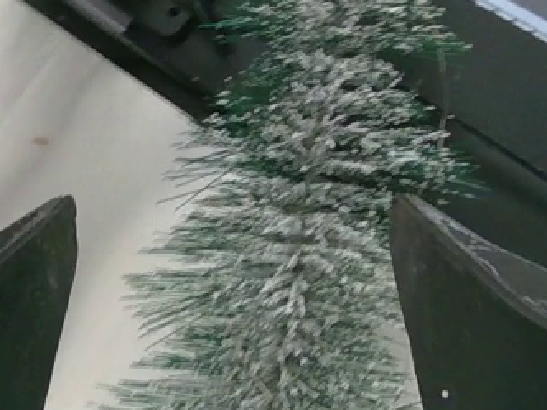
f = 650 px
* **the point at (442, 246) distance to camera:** 11.7 cm
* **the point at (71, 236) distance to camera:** 14.9 cm
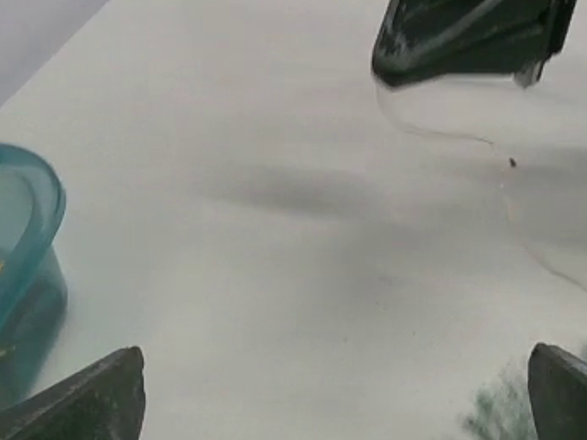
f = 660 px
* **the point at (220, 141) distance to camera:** 53.2 cm
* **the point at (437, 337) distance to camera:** 36.7 cm
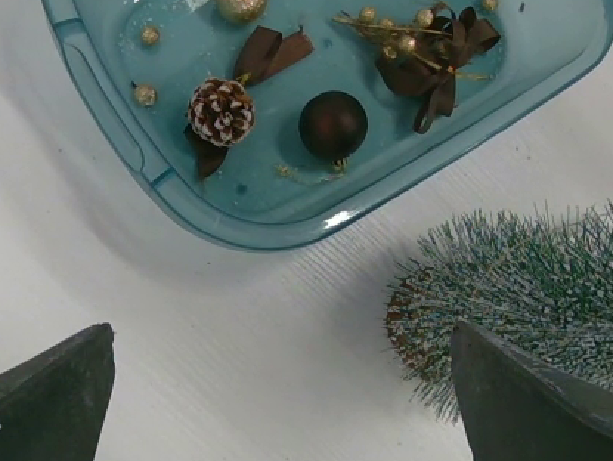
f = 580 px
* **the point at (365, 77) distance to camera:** 45.4 cm
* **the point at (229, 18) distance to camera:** 42.0 cm
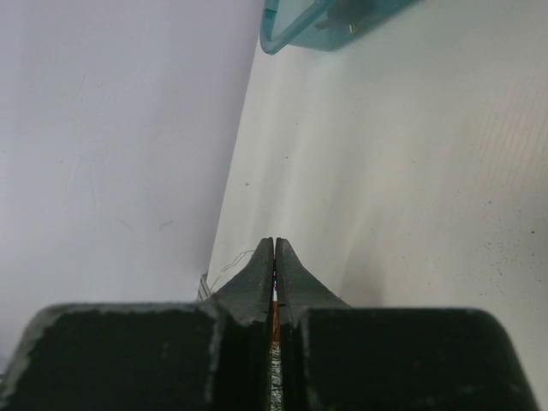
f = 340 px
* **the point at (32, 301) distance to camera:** 74.1 cm
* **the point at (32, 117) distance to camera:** 67.0 cm
